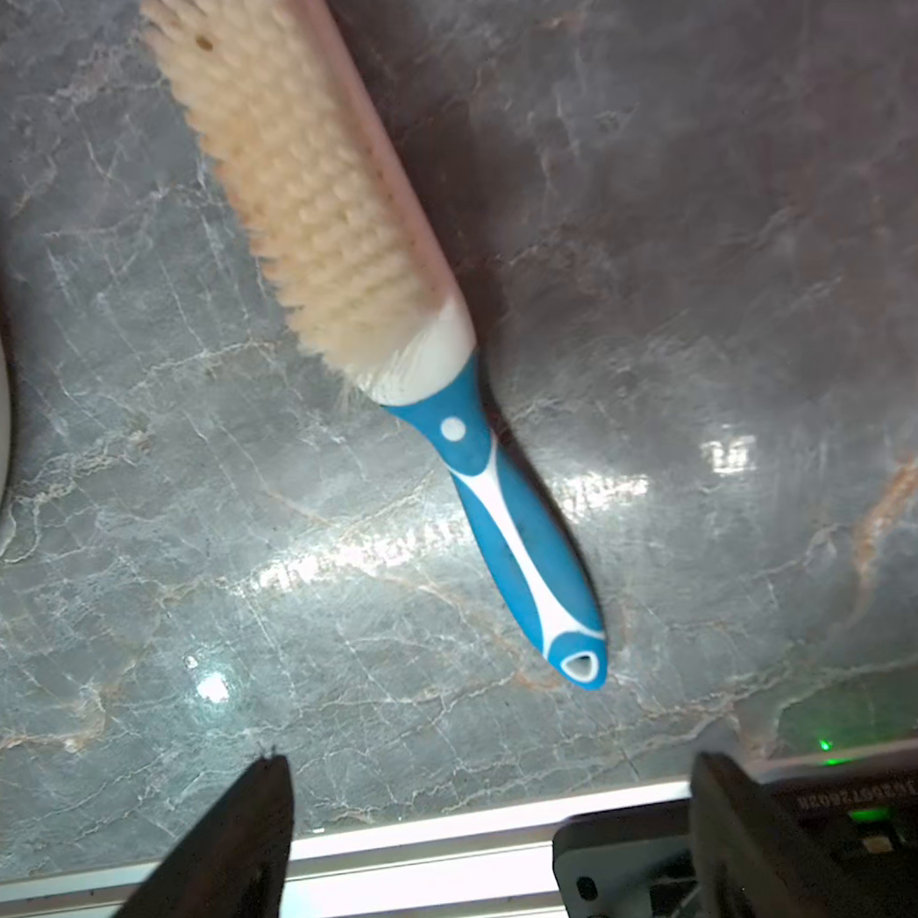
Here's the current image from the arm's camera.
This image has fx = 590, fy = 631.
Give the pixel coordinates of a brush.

[412, 344]

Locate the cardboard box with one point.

cardboard box not visible

